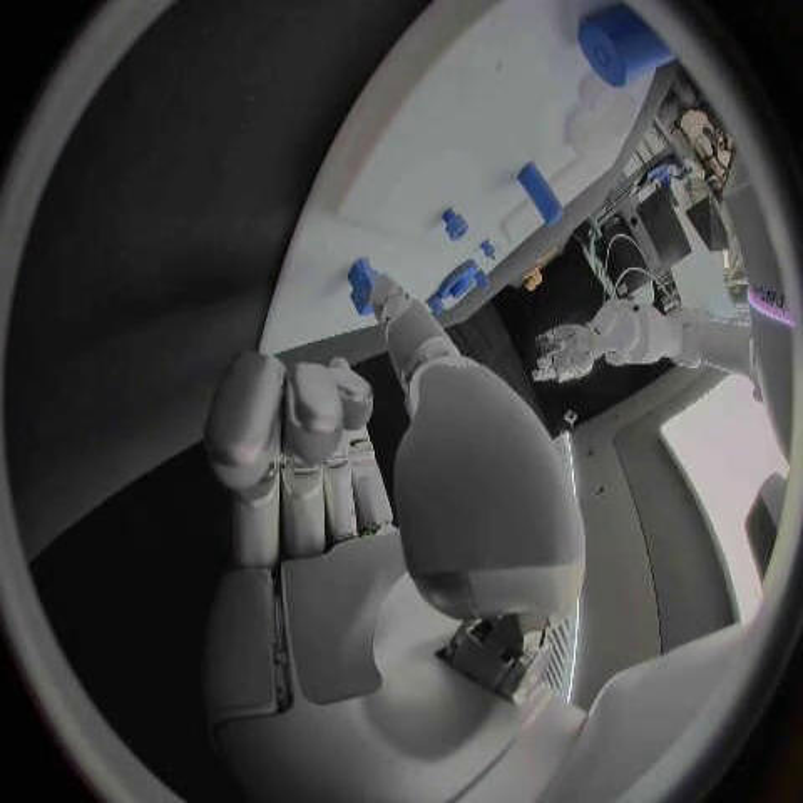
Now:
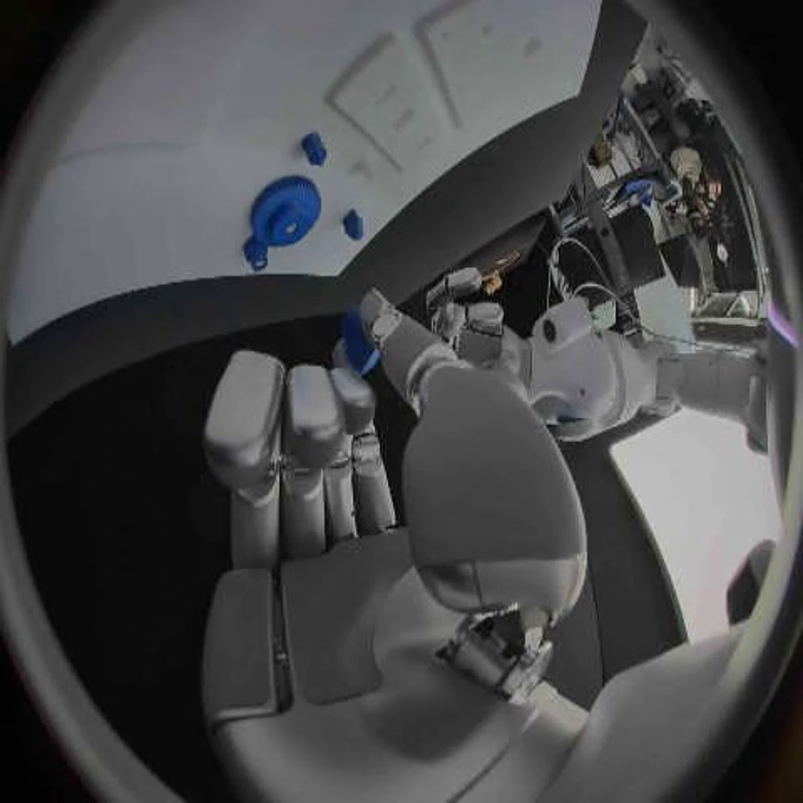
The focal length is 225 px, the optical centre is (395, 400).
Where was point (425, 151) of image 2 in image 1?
[526, 231]
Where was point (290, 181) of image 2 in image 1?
[470, 264]
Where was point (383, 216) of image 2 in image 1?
[492, 268]
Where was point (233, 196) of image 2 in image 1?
[442, 272]
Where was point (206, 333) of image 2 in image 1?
[366, 358]
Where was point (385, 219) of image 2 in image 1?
[491, 269]
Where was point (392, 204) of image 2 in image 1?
[499, 260]
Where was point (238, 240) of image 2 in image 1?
[428, 295]
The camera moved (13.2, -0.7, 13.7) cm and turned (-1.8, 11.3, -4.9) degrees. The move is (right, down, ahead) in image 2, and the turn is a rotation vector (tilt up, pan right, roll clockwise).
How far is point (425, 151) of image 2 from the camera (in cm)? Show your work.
Match in image 1: (526, 231)
Lens distortion: too large to triangulate
Estimated depth ≈ 16.6 cm
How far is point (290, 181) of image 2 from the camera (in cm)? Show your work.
Match in image 1: (470, 264)
Lens distortion: too large to triangulate
Estimated depth ≈ 12.6 cm
